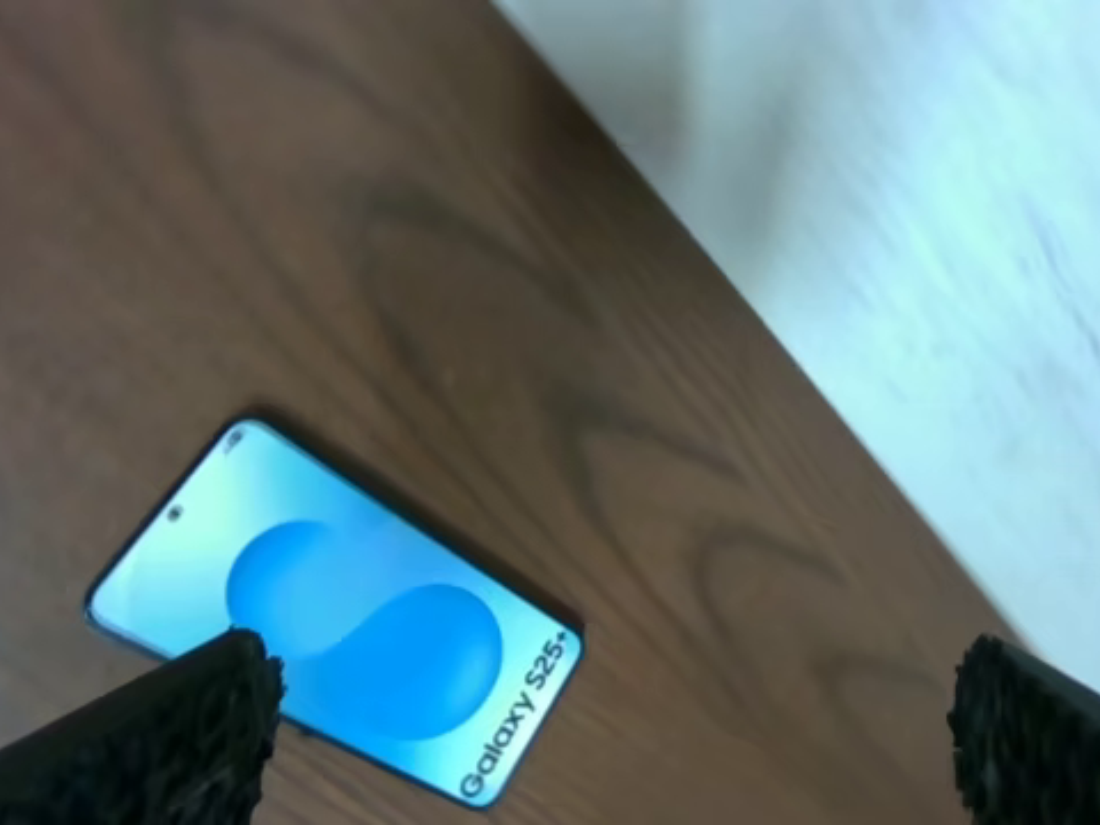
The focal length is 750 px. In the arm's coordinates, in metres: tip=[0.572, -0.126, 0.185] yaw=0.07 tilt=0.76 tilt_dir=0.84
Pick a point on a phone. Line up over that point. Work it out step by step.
Phone: at (393, 638)
Spot straight below the gripper: (307, 532)
Error right in the image ≈ 0.028 m
Error up in the image ≈ -0.038 m
Image right, in the arm's axes = (cos(yaw), sin(yaw)) = (cos(0.07), sin(0.07)) = (0.998, 0.070)
Image up, in the arm's axes = (-sin(yaw), cos(yaw)) = (-0.070, 0.998)
Move = error right · image right + error up · image up = 0.028 · (0.998, 0.070) + (-0.038) · (-0.070, 0.998) = (0.031, -0.036) m
Goal = tip + move = (0.572, -0.126) + (0.031, -0.036) = (0.603, -0.162) m
Length of the move = √(0.031² + (-0.036)²) = 0.048 m
Lined up before moving (within 0.02 m)? 0.048 ≥ 0.02, so no
